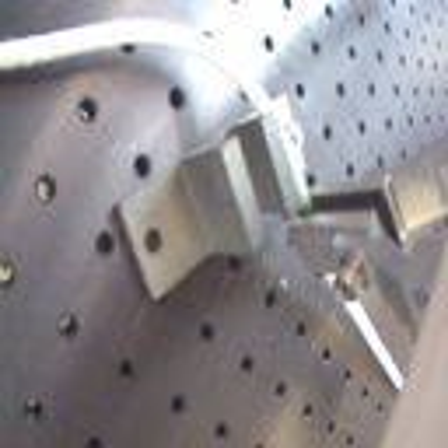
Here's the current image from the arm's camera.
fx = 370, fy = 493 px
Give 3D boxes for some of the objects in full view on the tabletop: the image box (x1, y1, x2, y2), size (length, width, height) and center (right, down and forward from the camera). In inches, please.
1. silver metal bracket: [119, 136, 262, 301]; [1.4, 1.1, 1.1]; [-0.4, 0.0, 4.7] in

